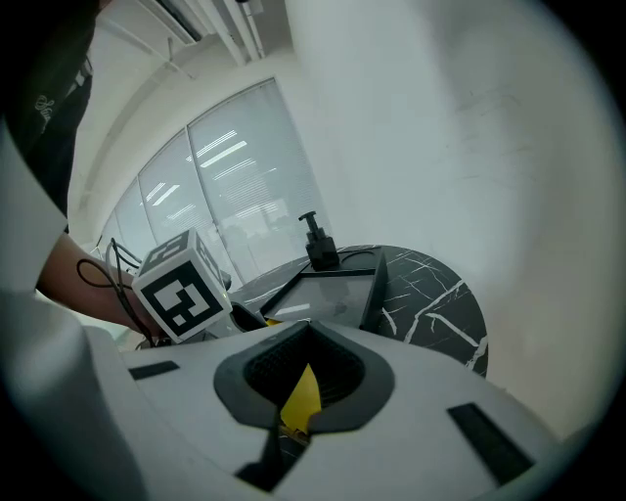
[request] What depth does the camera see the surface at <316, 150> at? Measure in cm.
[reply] 113.1 centimeters
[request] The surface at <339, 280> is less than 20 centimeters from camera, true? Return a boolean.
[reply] false
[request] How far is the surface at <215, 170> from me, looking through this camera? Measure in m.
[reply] 1.221 meters
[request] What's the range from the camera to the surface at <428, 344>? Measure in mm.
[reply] 157 millimeters
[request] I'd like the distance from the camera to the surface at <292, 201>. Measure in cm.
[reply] 127.6 centimeters
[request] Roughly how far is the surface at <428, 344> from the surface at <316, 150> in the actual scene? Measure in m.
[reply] 1.390 meters
